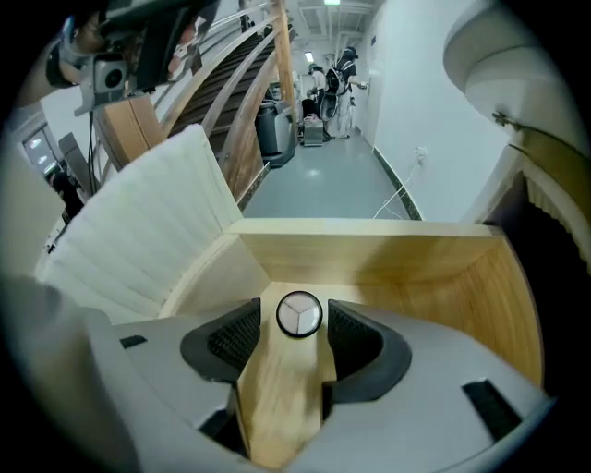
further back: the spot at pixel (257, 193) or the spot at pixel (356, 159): The spot at pixel (356, 159).
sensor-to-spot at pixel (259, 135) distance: 47.1in.
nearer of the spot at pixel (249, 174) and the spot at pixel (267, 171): The spot at pixel (249, 174).
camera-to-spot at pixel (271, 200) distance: 43.7in.
